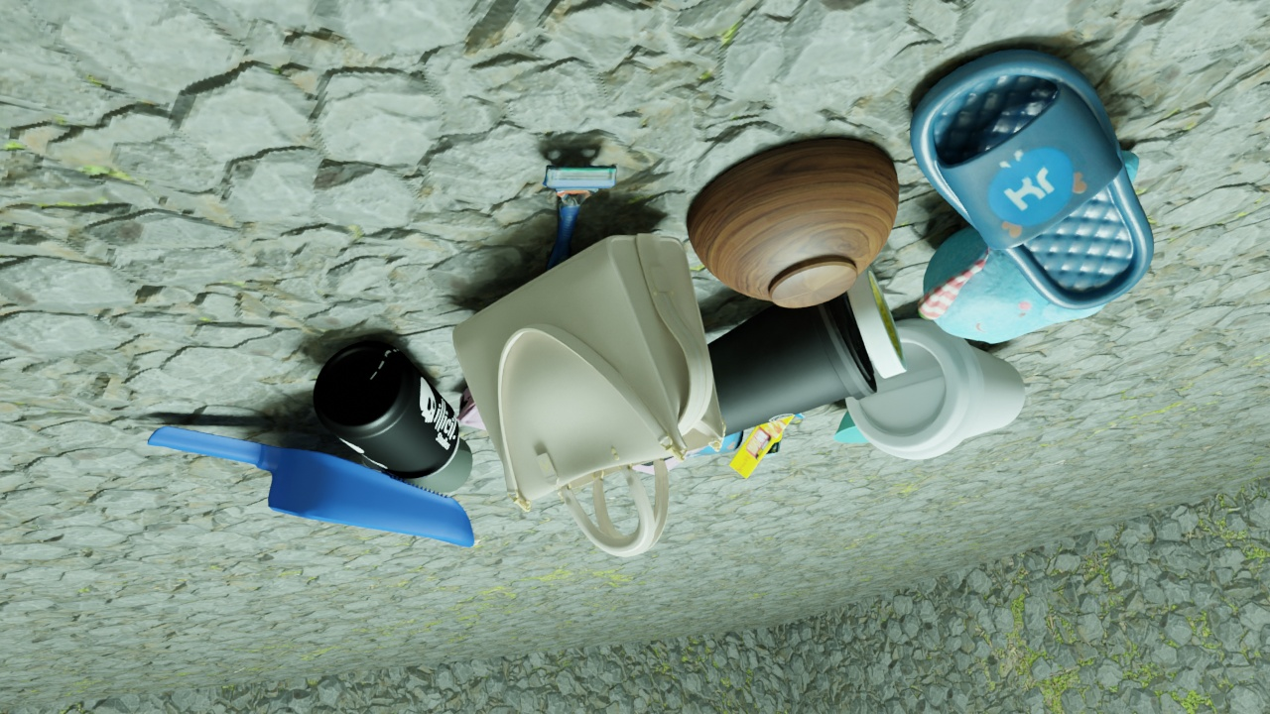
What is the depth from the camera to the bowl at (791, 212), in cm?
62.1
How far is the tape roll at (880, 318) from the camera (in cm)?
73.1
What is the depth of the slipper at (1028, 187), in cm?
56.5
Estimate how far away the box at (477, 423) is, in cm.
85.3
